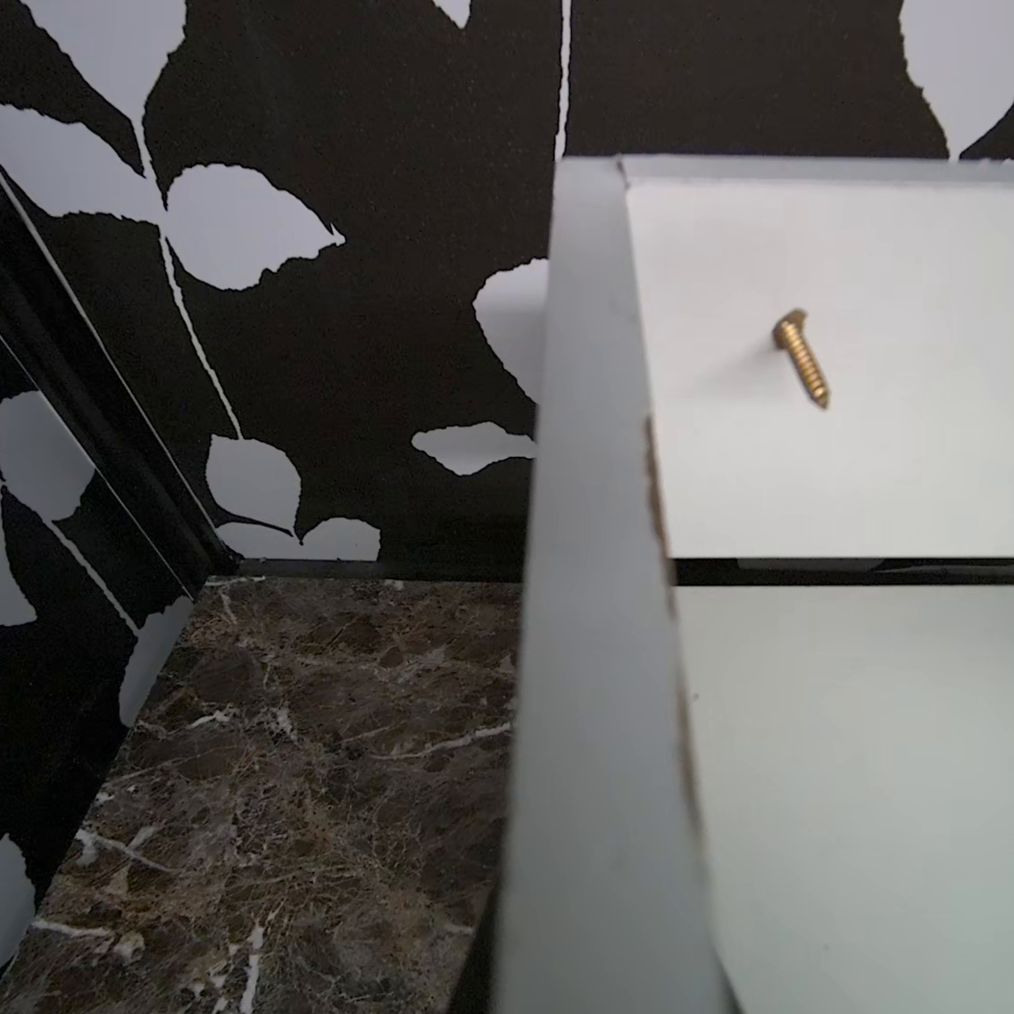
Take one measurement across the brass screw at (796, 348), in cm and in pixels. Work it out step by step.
True size ~ 1.5 cm
Endpoints: (786, 314), (812, 400)
Size in pixels = sqrt((812 - 786)**2 + (400 - 314)**2) = 90 px
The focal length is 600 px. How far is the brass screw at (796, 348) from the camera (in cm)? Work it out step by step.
Distance = focal length * true size / size in pixels = 600 * 1.5 / 90 = 10.0 cm
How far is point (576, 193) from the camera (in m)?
0.090
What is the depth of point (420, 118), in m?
0.296
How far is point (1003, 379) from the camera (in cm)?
11.7
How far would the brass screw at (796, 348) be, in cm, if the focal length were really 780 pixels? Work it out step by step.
Distance = focal length * true size / size in pixels = 780 * 1.5 / 90 = 13.0 cm
